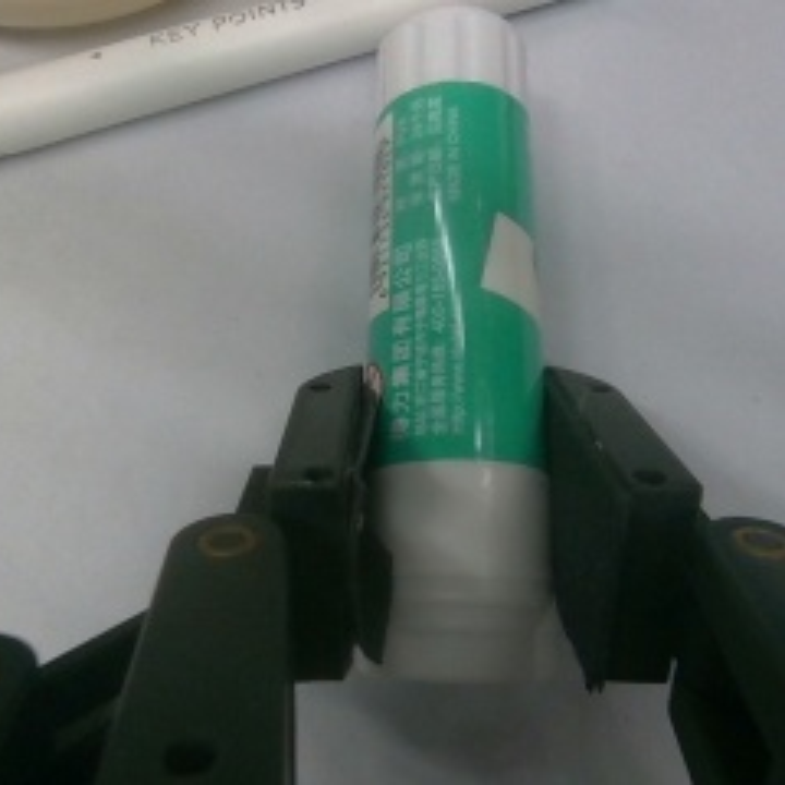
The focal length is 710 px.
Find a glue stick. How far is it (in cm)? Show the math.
Pixel: (456, 479)
Edge pixels: (372, 347), (538, 341)
Size in the image = √((538 − 372)² + (347 − 341)²) = 166 px
True size ≈ 2.1 cm
Depth = focal length × true size ÷ size in the image = 710 × 2.1 ÷ 166 = 9.0 cm
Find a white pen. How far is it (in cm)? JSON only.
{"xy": [4, 116], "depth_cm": 12.3}
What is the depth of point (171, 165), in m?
0.129
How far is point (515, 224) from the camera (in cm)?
9.1
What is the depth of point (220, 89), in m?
0.130
